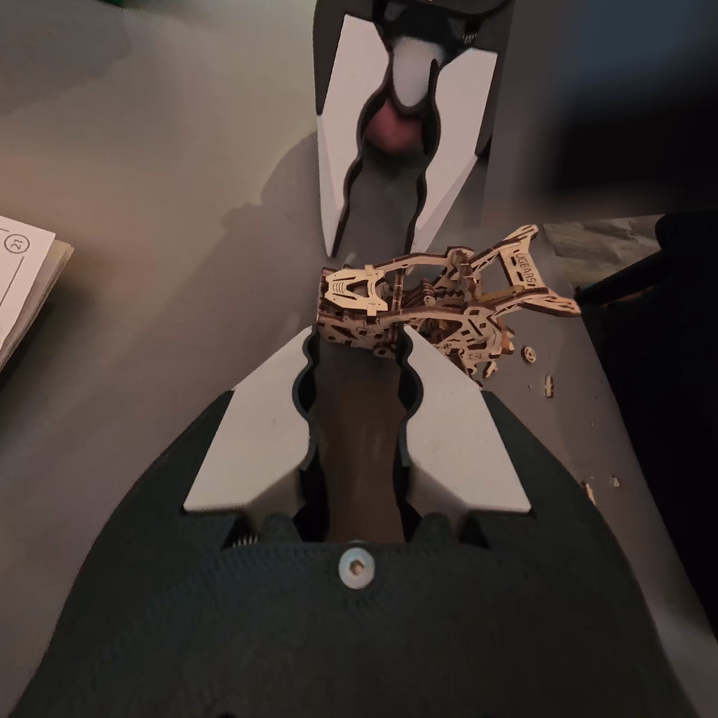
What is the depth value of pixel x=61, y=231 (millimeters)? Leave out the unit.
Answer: 124
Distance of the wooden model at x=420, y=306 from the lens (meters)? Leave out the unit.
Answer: 0.135
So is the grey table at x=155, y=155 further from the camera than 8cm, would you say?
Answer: yes
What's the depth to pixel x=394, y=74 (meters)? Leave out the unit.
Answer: 0.164
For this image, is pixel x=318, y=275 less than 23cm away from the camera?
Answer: yes
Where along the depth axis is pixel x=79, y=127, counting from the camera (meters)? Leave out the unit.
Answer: 0.140
